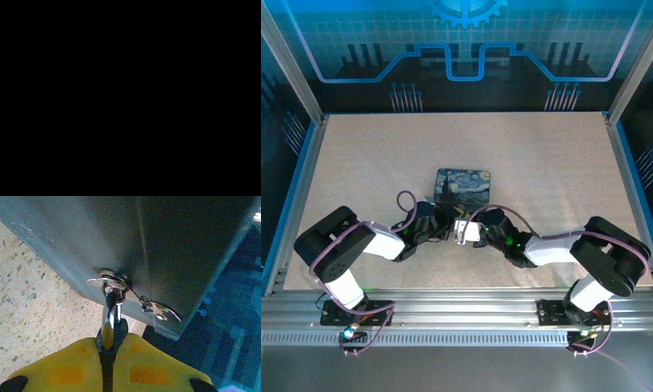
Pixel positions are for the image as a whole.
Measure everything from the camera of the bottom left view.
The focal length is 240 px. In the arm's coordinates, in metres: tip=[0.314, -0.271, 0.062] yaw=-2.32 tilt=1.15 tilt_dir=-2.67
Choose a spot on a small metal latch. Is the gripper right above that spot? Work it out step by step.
Small metal latch: at (109, 281)
Going straight down, the gripper lands at: (9, 304)
Error right in the image ≈ 0.018 m
Error up in the image ≈ 0.020 m
Image right, in the arm's axes = (cos(yaw), sin(yaw)) = (cos(-2.32), sin(-2.32)) = (-0.681, -0.732)
Image up, in the arm's axes = (-sin(yaw), cos(yaw)) = (0.732, -0.681)
Move = error right * image right + error up * image up = 0.018 * (-0.681, -0.732) + 0.020 * (0.732, -0.681) = (0.002, -0.027) m
New position = tip + move = (0.314, -0.271) + (0.002, -0.027) = (0.316, -0.298) m
Distance to move = sqrt(0.002^2 + (-0.027)^2) = 0.027 m
Lined up (within 0.02 m)? 0.027 >= 0.02, so no
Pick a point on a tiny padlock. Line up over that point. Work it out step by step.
Tiny padlock: at (109, 315)
Going straight down, the gripper lands at: (9, 304)
Error right in the image ≈ 0.007 m
Error up in the image ≈ 0.015 m (measured parallel to the ground, though from here the point appears below the landing spot)
Image right, in the arm's axes = (cos(yaw), sin(yaw)) = (cos(-2.32), sin(-2.32)) = (-0.681, -0.732)
Image up, in the arm's axes = (-sin(yaw), cos(yaw)) = (0.732, -0.681)
Move = error right * image right + error up * image up = 0.007 * (-0.681, -0.732) + 0.015 * (0.732, -0.681) = (0.006, -0.015) m
New position = tip + move = (0.314, -0.271) + (0.006, -0.015) = (0.320, -0.286) m
Distance to move = sqrt(0.006^2 + (-0.015)^2) = 0.016 m
Lined up before the move (within 0.02 m)? 0.016 < 0.02, so yes
